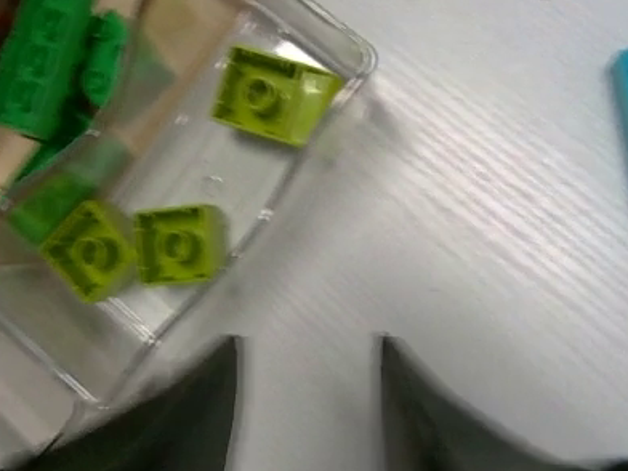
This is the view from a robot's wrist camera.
Tell me the width of the green lego near (180, 241) in the real world. Best guess: 0.036 m.
What gripper opening do I need for the lime brick near (87, 249)? 0.035 m, roughly.
What's the depth of the lime brick near (87, 249) in this frame? I'd say 0.270 m.
What's the as-the-crow-flies distance from the green lego near (180, 241) to the lime brick near (87, 249)? It comes to 0.042 m.
Could you estimate how far the green lego near (180, 241) is from the camera? 0.265 m.
